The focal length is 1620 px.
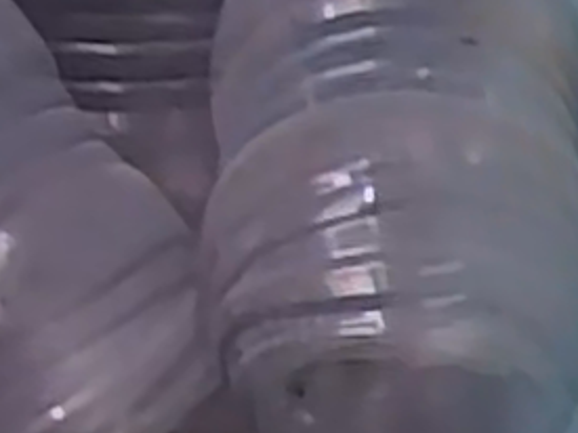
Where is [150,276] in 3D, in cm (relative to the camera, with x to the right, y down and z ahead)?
(-8.6, 3.7, 100.6)

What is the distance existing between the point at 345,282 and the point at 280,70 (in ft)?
0.577

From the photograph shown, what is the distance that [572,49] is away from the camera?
1063 mm

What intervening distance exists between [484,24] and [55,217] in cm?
29.8

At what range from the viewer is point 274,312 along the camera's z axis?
0.900 meters

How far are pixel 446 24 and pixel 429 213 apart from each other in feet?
0.459

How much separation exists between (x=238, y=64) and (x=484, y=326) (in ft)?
0.949

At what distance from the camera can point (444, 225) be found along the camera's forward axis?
0.885 m

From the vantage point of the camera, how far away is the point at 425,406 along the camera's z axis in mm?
1066

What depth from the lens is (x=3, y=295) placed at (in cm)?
99.7

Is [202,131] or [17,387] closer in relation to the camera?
[17,387]

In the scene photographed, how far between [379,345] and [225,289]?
11.2cm

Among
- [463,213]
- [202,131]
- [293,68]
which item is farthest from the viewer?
[202,131]

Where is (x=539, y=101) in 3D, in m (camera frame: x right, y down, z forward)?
(0.150, -0.069, 0.976)

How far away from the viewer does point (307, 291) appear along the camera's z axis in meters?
0.890

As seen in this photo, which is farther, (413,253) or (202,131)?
(202,131)

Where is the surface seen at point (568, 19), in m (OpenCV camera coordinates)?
(0.184, -0.129, 1.067)

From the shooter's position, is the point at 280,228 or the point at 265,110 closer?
the point at 280,228

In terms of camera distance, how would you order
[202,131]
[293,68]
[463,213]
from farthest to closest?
[202,131], [293,68], [463,213]

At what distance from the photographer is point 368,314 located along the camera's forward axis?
86.2 centimetres

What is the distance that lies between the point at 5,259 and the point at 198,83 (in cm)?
23.6

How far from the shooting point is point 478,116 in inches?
37.04

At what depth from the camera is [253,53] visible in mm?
1037
